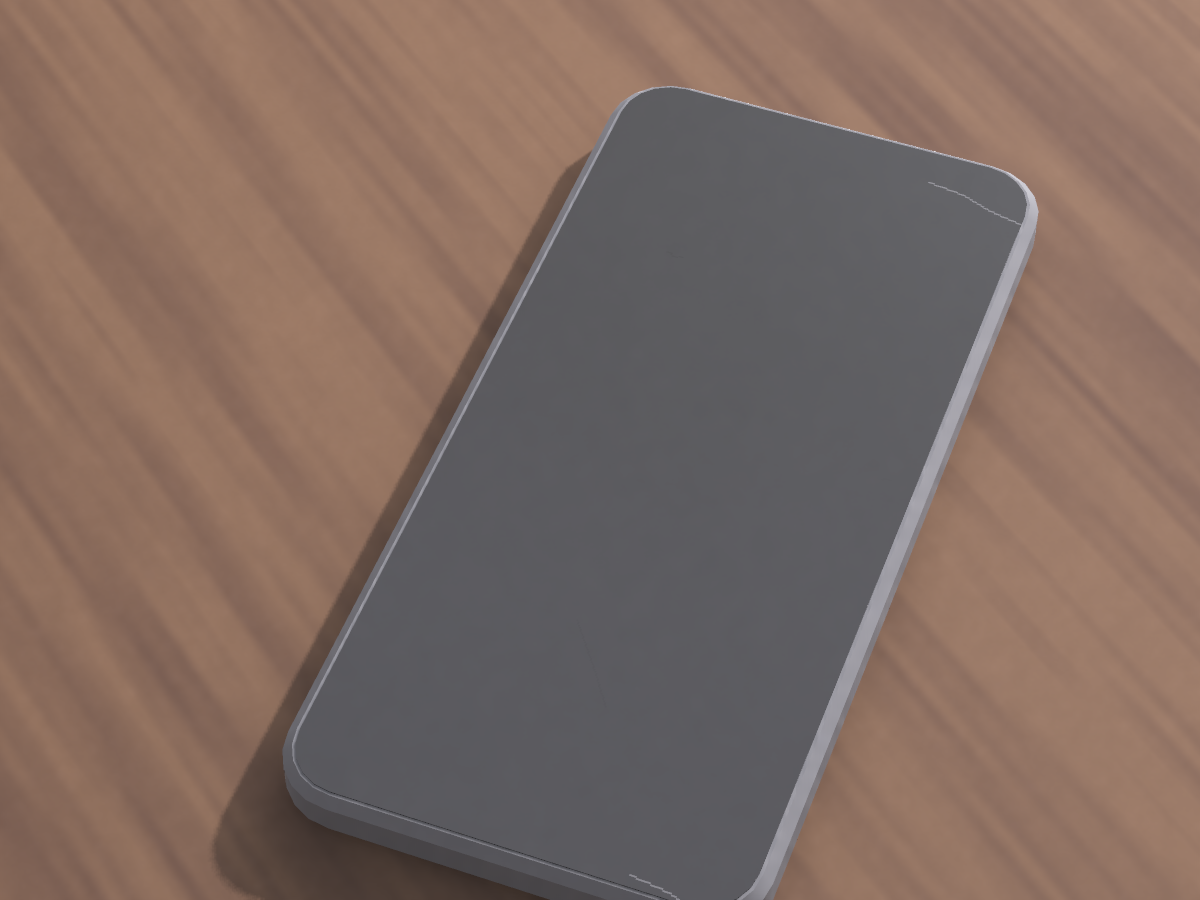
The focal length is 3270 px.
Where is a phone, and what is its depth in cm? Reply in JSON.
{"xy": [668, 510], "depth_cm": 49.4}
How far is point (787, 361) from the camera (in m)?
0.513
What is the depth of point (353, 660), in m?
0.478
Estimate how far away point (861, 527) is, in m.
0.492
